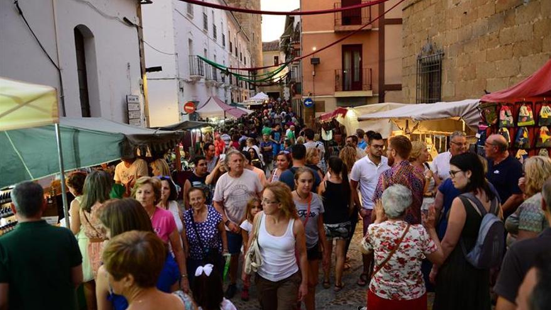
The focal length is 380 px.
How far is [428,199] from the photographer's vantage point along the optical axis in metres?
4.98

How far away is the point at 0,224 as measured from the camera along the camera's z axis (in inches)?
168

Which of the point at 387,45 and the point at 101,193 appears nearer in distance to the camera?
the point at 101,193

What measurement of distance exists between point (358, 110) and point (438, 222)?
20.6 feet

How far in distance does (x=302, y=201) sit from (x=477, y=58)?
20.8 feet

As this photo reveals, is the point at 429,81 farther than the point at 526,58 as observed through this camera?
Yes

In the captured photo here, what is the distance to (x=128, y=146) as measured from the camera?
17.0 feet

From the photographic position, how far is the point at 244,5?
45.9 metres

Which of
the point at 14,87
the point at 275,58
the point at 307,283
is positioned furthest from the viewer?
the point at 275,58

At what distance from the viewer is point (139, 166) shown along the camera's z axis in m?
5.96

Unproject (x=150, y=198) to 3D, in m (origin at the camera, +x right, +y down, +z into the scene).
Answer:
(-1.10, 0.38, 3.34)

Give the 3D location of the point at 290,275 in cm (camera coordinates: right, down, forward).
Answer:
(12, 99, 314)

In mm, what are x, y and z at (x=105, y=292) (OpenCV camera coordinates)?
(-1001, 810, 2246)

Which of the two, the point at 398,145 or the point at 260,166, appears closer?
the point at 398,145

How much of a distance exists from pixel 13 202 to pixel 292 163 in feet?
13.5

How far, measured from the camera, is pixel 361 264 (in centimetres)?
542

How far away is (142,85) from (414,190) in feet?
27.8

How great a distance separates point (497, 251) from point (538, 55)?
200 inches

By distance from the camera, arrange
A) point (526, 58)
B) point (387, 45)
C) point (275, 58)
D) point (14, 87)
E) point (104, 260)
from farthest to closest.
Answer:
point (275, 58) → point (387, 45) → point (526, 58) → point (14, 87) → point (104, 260)

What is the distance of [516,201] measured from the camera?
4160 mm

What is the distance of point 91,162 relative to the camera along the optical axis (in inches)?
189

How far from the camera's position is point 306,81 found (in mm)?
21482

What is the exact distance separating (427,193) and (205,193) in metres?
2.85
